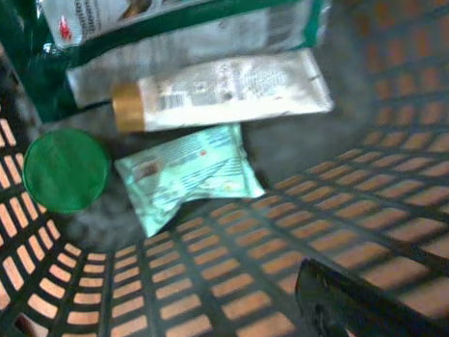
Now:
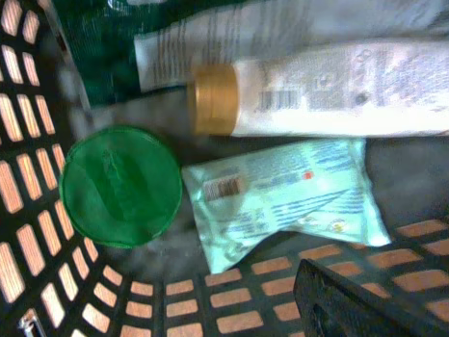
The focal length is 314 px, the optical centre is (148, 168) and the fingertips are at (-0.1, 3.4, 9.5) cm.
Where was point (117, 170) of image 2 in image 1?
[60, 158]
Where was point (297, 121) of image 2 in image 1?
[186, 116]
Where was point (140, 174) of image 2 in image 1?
[76, 158]
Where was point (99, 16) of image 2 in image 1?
[39, 58]
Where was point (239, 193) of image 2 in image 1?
[157, 172]
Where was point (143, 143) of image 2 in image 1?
[78, 138]
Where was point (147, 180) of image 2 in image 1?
[82, 160]
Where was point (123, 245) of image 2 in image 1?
[71, 210]
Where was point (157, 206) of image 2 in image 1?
[91, 178]
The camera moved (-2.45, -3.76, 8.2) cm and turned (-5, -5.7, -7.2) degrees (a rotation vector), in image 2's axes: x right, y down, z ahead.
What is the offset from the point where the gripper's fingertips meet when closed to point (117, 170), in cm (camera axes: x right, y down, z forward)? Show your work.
Same point in image 1: (60, 158)
Lens distortion: small
Corrected for the turn = (60, 158) rotated by (5, 5.7, 7.2) degrees = (96, 122)
Shift in y = 122 - 170 = -48 px
Pixels from centre = 122 - 168 = -46 px
Depth = (focal length × move down - pixels from centre × move ahead) / shift = (314 × (-3.76) - (-46) × 8.2) / (-48) = (-1180.64 - (-377.2)) / (-48) = -803.44 / (-48) = 16.7 cm
Right of the camera = (x - centre x) × depth / focal length = (117 - 148) × 16.7 / 314 = -1.6 cm
Down from the camera = (y - centre y) × depth / focal length = (170 - 168) × 16.7 / 314 = 0.1 cm
From the fingertips = (right, down, depth) - fingertips = (-1.6, 0.1, 16.7) - (-0.1, 3.4, 9.5) = (-1.5, -3.3, 7.2) cm
Would the fingertips close on that exact spot? no
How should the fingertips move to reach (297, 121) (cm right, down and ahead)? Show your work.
Same point in image 1: (186, 116)
Lens distortion: small
Corrected for the turn = (186, 116) rotated by (5, 5.7, 7.2) degrees = (227, 94)
Shift in x = 227 - 297 = -70 px
Pixels from centre = 227 - 148 = 79 px
Depth = (focal length × move right - pixels from centre × move ahead) / shift = (314 × (-2.45) - 79 × 8.2) / (-70) = (-769.3 - 647.8) / (-70) = -1417.1 / (-70) = 20.2 cm
Right of the camera = (x - centre x) × depth / focal length = (297 - 148) × 20.2 / 314 = 9.6 cm
Down from the camera = (y - centre y) × depth / focal length = (121 - 168) × 20.2 / 314 = -3.0 cm
From the fingertips = (right, down, depth) - fingertips = (9.6, -3.0, 20.2) - (-0.1, 3.4, 9.5) = (9.7, -6.4, 10.7) cm
Would the fingertips close on that exact spot? no
